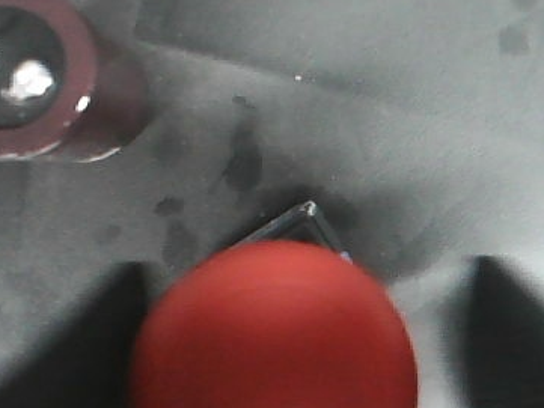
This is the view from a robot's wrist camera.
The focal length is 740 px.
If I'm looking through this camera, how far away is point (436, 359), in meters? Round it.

0.18 m

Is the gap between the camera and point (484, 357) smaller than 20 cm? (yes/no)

yes

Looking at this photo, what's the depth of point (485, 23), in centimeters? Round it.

18 cm

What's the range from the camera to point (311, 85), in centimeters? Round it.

18 cm

